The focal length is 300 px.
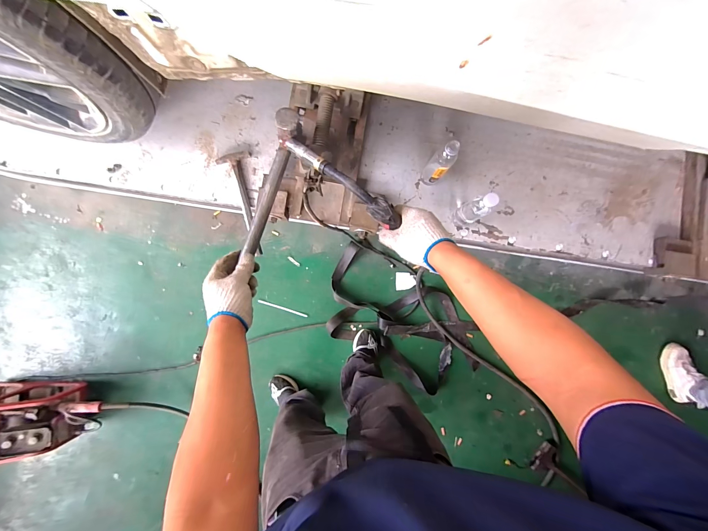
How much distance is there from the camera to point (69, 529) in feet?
4.242

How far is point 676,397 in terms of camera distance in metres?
1.363

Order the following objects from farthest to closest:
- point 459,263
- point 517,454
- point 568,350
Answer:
point 517,454 → point 459,263 → point 568,350

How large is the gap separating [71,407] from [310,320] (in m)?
0.946

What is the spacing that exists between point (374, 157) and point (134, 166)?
0.690 m

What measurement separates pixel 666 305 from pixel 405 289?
1209 mm

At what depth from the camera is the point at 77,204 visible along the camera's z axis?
135.0cm

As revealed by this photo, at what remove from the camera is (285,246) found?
4.566 ft

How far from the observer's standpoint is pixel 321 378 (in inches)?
53.17

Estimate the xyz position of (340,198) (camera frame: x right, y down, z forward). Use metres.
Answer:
(-0.039, -0.190, 0.852)

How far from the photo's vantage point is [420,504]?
26.8cm

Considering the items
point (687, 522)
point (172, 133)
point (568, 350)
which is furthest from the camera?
point (172, 133)

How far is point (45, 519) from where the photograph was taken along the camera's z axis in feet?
4.199

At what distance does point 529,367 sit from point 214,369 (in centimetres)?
41.2

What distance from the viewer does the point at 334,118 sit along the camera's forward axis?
0.640 meters

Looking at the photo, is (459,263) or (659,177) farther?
(659,177)

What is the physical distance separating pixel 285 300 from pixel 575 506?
1244 millimetres

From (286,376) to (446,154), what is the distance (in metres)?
1.102

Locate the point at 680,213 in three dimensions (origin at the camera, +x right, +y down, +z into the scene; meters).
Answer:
(0.999, -0.159, 0.921)

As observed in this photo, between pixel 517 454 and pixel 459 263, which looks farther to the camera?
pixel 517 454

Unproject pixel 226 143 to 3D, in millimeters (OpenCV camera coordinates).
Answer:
(-371, -355, 875)

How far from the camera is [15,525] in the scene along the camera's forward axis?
1274 mm

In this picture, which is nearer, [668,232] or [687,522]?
[687,522]
